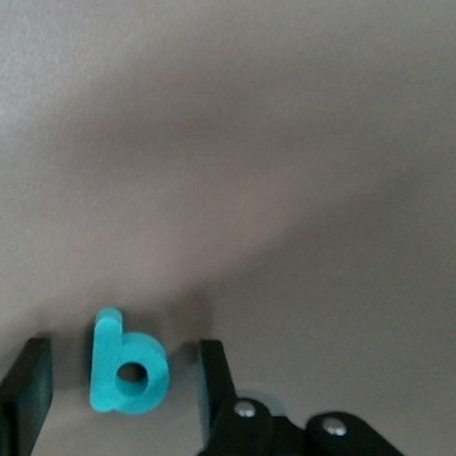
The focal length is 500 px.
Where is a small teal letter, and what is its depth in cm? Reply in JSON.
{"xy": [115, 348], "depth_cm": 15.2}
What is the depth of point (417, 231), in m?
0.157
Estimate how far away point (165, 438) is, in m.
0.166
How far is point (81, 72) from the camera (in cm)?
14.5
